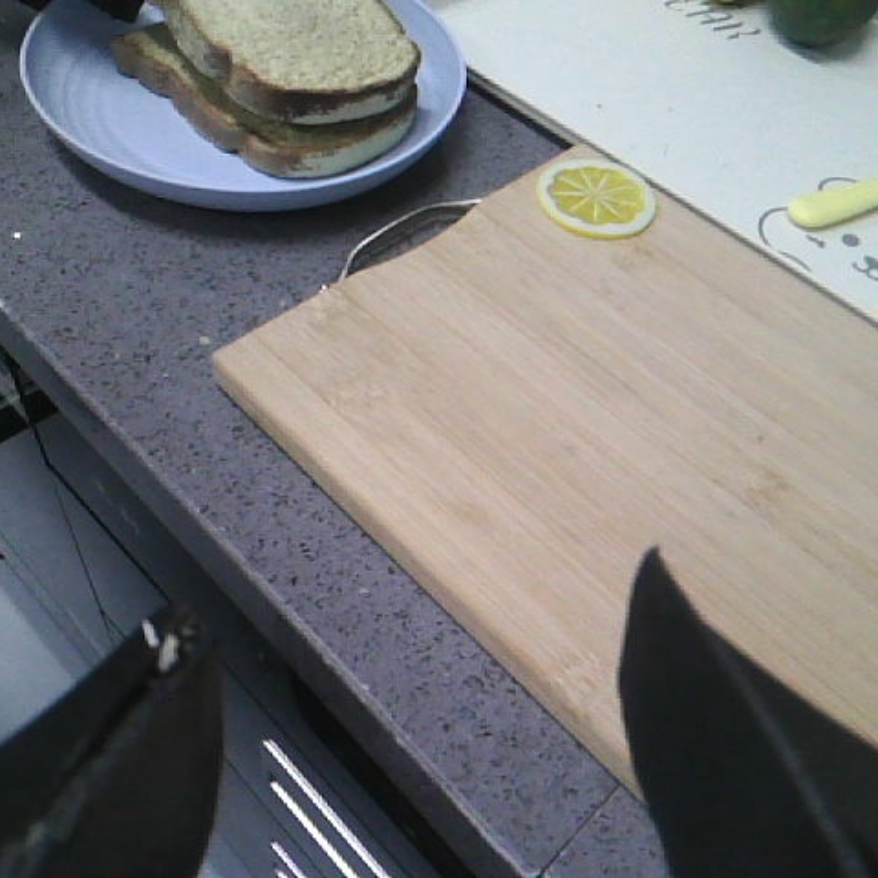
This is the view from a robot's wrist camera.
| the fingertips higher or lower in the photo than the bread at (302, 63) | lower |
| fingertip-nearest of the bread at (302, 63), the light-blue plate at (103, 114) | bread |
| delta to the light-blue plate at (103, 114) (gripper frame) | left: 15.8 cm, up: 5.3 cm, forward: 39.7 cm |
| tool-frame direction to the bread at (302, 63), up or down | up |
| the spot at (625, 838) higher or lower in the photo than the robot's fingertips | lower |
